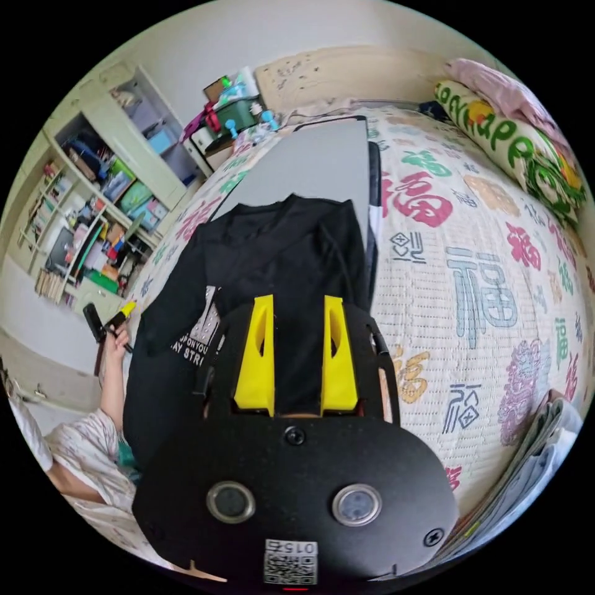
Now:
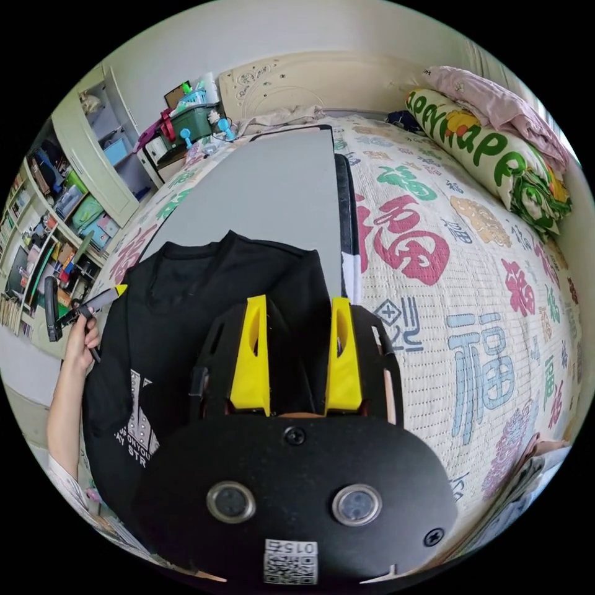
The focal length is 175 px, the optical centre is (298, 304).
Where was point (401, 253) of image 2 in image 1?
[413, 207]
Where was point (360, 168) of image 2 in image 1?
[388, 152]
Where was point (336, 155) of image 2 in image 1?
[369, 143]
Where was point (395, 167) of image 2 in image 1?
[418, 151]
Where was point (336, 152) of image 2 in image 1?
[369, 140]
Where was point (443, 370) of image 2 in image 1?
[443, 279]
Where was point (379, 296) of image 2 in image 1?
[394, 230]
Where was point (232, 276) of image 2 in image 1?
[295, 218]
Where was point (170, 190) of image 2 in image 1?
[226, 172]
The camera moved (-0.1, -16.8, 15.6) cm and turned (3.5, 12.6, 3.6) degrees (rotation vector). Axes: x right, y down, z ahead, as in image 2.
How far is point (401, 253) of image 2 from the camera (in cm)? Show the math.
In image 1: (413, 207)
Lens distortion: too large to triangulate
Estimated depth ≈ 34.0 cm
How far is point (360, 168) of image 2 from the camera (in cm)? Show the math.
In image 1: (388, 152)
Lens distortion: too large to triangulate
Estimated depth ≈ 54.2 cm
